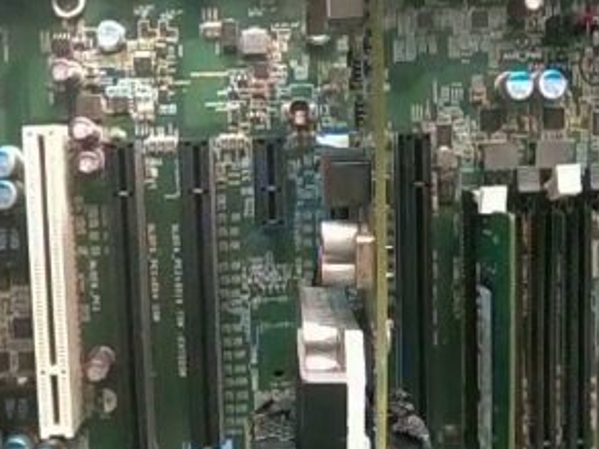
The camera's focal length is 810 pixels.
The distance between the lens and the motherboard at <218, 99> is 22.8 centimetres.
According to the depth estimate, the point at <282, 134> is 23.0 centimetres from the camera.
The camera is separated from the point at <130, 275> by 22.9 centimetres.
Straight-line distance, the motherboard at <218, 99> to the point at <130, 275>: 5.6 centimetres.
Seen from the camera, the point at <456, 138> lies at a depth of 23.3 centimetres.
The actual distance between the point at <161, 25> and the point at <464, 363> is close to 13.1 centimetres.
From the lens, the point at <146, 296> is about 23.2 centimetres away.
